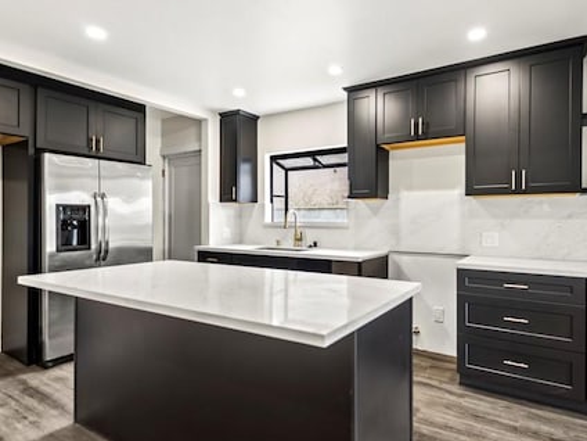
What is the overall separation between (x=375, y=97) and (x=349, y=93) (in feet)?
0.98

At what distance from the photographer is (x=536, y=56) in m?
2.58

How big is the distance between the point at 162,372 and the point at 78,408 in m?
0.88

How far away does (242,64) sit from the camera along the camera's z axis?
10.4 ft

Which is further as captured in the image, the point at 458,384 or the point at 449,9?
the point at 458,384

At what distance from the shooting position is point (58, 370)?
3.40 metres

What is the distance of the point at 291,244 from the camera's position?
4.44 m

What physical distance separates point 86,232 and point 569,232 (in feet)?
13.5

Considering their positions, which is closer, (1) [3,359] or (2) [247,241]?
(1) [3,359]

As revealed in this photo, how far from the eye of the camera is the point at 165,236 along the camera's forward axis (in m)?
5.56

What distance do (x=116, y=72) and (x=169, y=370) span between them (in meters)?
2.69

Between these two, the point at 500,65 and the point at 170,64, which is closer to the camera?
the point at 500,65

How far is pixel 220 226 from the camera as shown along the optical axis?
4.77 metres

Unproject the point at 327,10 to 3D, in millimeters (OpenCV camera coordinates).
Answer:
(217, -1289, 2281)

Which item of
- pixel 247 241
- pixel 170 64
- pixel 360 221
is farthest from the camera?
pixel 247 241

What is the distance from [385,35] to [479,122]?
1024 millimetres

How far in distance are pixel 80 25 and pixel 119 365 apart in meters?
2.16

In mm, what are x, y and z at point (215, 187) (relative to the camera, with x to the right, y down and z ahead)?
(-907, -398, 4666)

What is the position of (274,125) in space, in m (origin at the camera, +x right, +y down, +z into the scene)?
(-0.20, -1.15, 4.61)

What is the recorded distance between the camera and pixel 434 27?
7.87 feet

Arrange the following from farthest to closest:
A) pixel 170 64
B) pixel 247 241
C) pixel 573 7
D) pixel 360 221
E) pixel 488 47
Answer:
pixel 247 241 > pixel 360 221 > pixel 170 64 > pixel 488 47 > pixel 573 7

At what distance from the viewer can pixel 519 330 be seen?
2.48 meters

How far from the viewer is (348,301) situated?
1.52m
